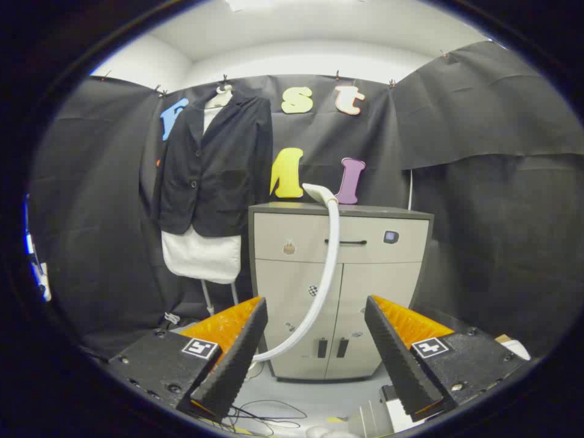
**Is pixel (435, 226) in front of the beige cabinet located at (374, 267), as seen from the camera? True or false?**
false

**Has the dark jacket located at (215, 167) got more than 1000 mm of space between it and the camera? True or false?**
false

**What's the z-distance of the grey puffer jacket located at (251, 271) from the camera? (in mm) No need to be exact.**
not in the image

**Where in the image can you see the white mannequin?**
(201, 255)

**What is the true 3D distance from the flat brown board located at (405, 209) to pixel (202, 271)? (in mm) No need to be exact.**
flat brown board not found

